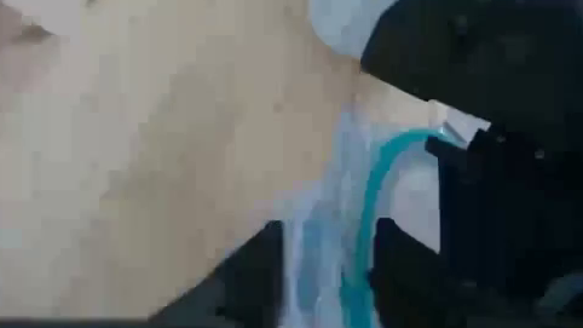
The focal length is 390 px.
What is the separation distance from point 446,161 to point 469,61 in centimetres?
4.7

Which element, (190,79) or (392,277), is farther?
(190,79)

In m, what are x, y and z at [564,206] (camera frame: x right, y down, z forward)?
(0.083, 0.013, 0.118)

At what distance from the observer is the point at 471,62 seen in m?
0.112

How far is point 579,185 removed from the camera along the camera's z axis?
0.115 meters

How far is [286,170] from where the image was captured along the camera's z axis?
0.694 ft

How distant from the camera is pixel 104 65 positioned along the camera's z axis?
161 mm

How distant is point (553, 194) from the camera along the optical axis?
0.394 feet

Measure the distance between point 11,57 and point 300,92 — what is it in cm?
14.2

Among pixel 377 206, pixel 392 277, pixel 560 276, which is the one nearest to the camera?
pixel 392 277

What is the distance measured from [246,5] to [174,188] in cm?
11.9

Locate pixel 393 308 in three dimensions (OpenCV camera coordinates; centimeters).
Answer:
(2.3, 3.3, 8.8)

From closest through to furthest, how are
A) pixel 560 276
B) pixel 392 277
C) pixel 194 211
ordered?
pixel 392 277
pixel 560 276
pixel 194 211

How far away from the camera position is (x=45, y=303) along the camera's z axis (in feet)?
0.410

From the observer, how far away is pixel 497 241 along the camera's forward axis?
131 mm

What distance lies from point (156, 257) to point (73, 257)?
0.030 metres

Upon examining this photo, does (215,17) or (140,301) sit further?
(215,17)

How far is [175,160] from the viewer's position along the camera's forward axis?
0.555 ft

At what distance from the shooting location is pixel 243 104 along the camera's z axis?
7.98 inches

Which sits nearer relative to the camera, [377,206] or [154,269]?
[154,269]

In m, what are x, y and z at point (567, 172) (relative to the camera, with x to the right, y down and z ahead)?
(0.084, 0.003, 0.118)

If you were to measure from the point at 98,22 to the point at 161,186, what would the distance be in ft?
0.242

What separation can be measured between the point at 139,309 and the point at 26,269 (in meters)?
0.040
